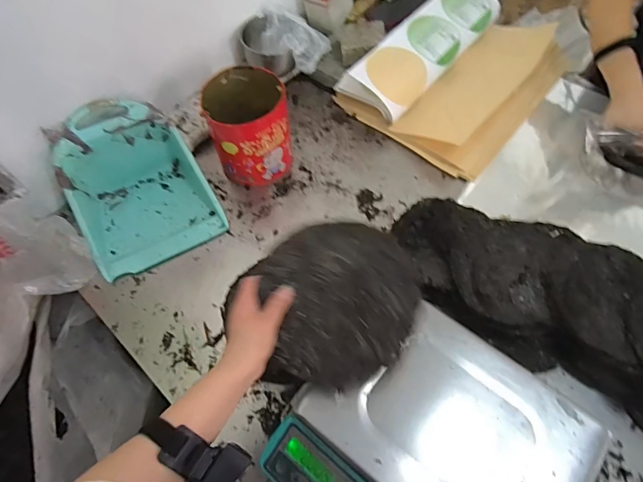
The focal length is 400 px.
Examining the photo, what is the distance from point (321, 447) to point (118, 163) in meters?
0.67

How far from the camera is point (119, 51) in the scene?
769 millimetres

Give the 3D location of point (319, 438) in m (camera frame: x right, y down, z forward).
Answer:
(-0.003, 0.250, 0.507)

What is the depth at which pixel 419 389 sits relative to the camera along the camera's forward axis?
0.52 metres

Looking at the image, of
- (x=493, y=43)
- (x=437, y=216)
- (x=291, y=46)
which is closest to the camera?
(x=437, y=216)

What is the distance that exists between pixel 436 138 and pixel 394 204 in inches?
6.55

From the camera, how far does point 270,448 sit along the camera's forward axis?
53.7 centimetres

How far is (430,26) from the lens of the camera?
95.7 centimetres

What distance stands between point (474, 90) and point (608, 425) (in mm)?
710

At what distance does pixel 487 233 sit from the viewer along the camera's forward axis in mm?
725

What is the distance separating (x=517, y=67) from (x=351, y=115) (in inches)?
16.03

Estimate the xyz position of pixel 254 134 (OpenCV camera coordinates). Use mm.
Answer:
(-125, -199, 748)

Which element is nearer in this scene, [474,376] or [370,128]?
[474,376]

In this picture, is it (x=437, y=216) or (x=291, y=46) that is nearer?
(x=437, y=216)

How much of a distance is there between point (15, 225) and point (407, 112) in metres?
0.79

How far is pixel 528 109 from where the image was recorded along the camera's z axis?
3.011 ft

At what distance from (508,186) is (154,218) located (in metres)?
0.73

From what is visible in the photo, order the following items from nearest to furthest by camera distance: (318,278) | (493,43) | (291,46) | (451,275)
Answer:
(318,278), (451,275), (291,46), (493,43)

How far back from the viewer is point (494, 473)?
474 millimetres

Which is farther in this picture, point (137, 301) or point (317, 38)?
point (317, 38)

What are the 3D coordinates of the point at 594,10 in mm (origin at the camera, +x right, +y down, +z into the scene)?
(580, -489, 849)

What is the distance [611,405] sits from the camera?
642mm

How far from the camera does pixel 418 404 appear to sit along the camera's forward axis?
51.1 centimetres
